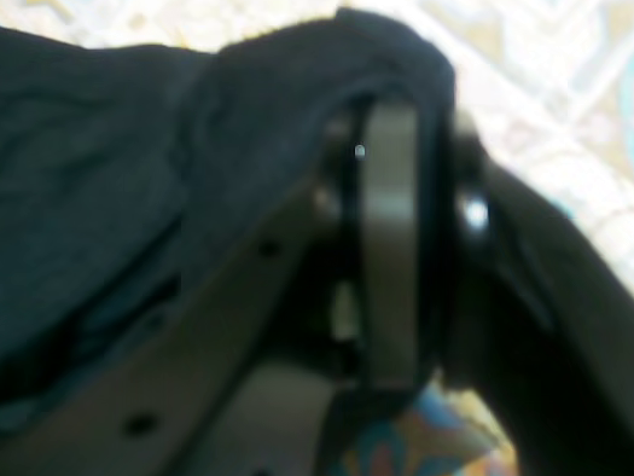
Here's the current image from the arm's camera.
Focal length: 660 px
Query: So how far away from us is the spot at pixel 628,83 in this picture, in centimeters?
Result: Roughly 20.4 centimeters
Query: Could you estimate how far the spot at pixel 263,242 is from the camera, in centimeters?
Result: Roughly 9.1 centimeters
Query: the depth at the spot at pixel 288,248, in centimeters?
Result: Roughly 8.8 centimeters
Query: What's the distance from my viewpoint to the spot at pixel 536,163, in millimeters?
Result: Roughly 209 millimeters
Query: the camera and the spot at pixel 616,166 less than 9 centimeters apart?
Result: No
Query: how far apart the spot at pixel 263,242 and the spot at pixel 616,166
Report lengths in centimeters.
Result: Roughly 15.2 centimeters
